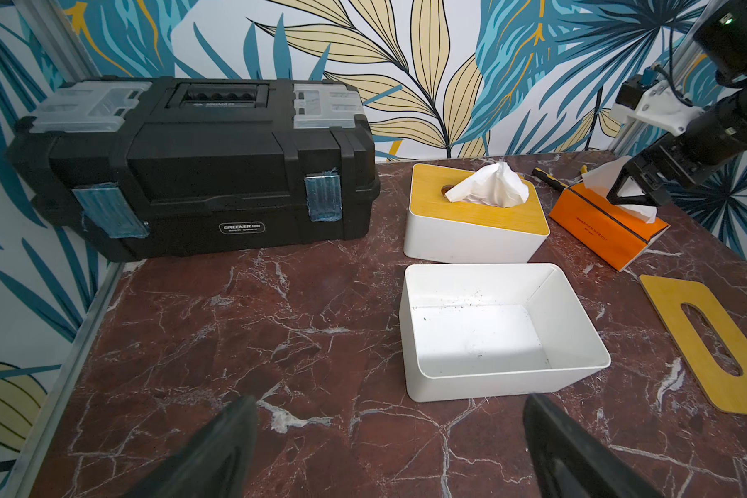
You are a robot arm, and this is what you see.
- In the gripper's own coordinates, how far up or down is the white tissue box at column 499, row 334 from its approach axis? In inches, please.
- 7.9 in down
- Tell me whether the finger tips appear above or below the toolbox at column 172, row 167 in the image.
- below
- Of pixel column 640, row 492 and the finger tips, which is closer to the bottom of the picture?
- pixel column 640, row 492
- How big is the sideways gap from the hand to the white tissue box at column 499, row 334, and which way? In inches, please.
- 6.3 in to the right
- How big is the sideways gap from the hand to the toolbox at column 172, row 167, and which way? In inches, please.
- 9.9 in to the left
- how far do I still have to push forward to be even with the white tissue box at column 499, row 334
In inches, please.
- 9.7 in
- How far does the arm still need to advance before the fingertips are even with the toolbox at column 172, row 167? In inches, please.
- 10.5 in
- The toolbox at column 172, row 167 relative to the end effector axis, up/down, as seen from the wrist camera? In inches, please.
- 0.8 in up
